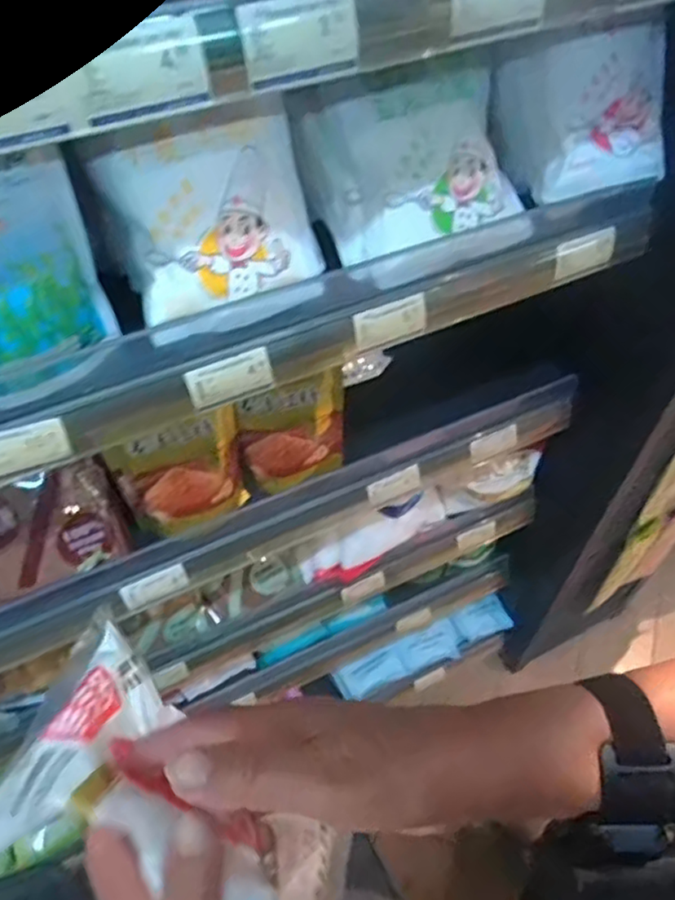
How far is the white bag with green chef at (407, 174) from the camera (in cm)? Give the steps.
Endpoints: (303, 186), (489, 140)
Physical size: about 15.8 cm
Size in pixels = sqrt((489 - 303)^2 + (186 - 140)^2) = 192 px
Focal length: about 640 px
Distance = focal length * physical size / size in pixels = 640 * 15.8 / 192 = 52.7 cm
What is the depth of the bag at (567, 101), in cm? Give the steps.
Endpoints: (578, 36), (577, 197)
Physical size: about 13.9 cm
Size in pixels = sqrt((578 - 577)^2 + (197 - 36)^2) = 161 px
Distance = focal length * physical size / size in pixels = 640 * 13.9 / 161 = 55.3 cm
